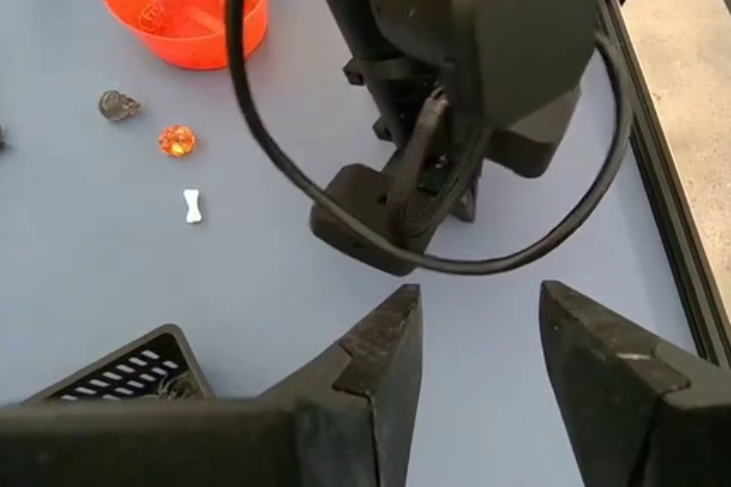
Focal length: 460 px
**how far is the white bone near <192, 218> in front of gripper along the direction its pointing
Give it in m. Answer in JSON.**
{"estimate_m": 0.209}

**Which way is the white bone near <192, 218> from the fingertips, left or right, and how far (m)? Answer in JSON. Positive means right.**
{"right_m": -0.179}

